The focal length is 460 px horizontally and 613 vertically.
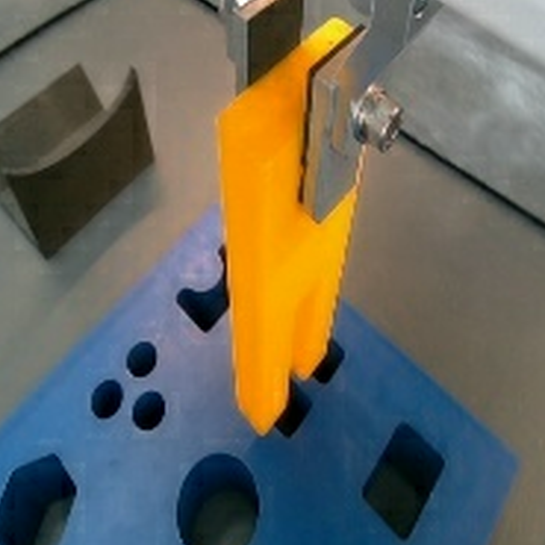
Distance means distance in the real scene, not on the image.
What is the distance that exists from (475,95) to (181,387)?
1.038 feet

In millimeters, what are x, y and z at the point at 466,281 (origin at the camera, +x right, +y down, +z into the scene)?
(152, 5, 363)

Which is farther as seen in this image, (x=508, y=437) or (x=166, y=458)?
(x=508, y=437)

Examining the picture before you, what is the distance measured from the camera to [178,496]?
24.4 cm

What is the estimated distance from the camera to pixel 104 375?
27.5 centimetres

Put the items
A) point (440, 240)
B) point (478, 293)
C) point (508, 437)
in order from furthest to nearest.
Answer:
point (440, 240) → point (478, 293) → point (508, 437)

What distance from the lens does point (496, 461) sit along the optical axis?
251 millimetres

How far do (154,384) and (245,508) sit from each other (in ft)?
0.264

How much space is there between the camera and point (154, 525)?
0.237 m

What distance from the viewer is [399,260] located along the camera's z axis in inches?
14.72

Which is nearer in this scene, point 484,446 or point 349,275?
point 484,446

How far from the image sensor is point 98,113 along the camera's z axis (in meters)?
0.450

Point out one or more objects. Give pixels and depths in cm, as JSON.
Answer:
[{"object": "blue block", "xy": [75, 449], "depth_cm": 25.5}, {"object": "dark grey notched block", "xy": [72, 154], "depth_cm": 35.5}]

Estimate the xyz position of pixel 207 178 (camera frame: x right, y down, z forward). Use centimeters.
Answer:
(-5.9, -6.4, 41.8)

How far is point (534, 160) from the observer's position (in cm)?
38.4

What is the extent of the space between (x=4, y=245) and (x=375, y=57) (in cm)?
37.9

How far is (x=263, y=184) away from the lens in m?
0.122

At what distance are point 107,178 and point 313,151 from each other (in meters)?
0.317
